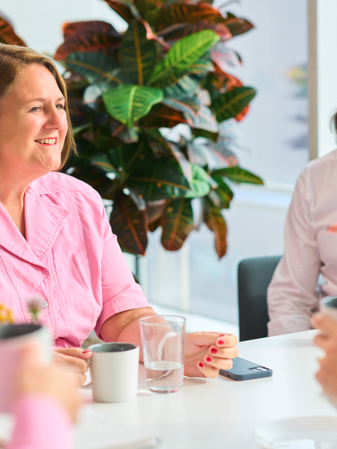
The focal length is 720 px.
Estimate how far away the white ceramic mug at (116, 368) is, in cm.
139.7
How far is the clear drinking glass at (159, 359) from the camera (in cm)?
147.5
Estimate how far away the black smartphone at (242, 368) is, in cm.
155.6
